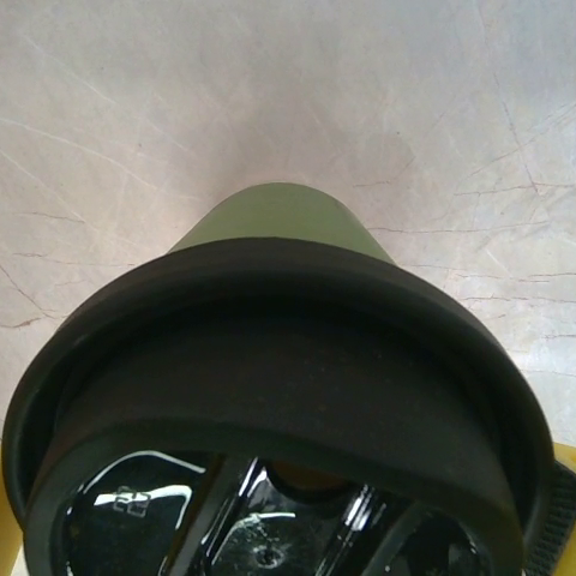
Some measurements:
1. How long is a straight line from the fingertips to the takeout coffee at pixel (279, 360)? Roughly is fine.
4 centimeters
